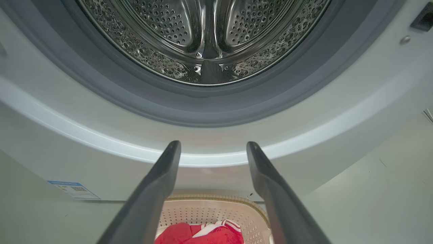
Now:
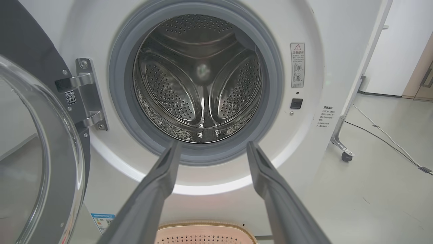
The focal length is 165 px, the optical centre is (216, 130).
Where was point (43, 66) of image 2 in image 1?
out of view
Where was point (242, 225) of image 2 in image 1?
[250, 195]
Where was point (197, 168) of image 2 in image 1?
[196, 132]
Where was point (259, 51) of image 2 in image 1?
out of view
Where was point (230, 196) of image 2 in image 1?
[244, 169]
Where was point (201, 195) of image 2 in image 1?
[201, 168]
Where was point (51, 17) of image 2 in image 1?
out of view
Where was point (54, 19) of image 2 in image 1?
out of view
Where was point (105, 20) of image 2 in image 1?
out of view
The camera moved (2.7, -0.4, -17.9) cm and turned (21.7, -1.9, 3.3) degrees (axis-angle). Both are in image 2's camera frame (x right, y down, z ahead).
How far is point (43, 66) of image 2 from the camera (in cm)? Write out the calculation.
Match in image 1: out of view, so can't triangulate
Depth: about 20.5 cm
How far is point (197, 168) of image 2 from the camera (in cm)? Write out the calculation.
Match in image 1: (196, 132)
Lens distortion: small
Without the rotation = (196, 132) rotated by (-21.7, 1.9, -3.3) degrees = (202, 199)
Disparity in y = 199 - 168 = 31 px
Pixels from centre = 199 - 130 = 69 px
Depth = (focal length * move down - pixels from centre * move ahead) / disparity = (165 * (-0.4) - 69 * (-17.9)) / 31 = (-66 - (-1235.1)) / 31 = 1169.1 / 31 = 37.7 cm
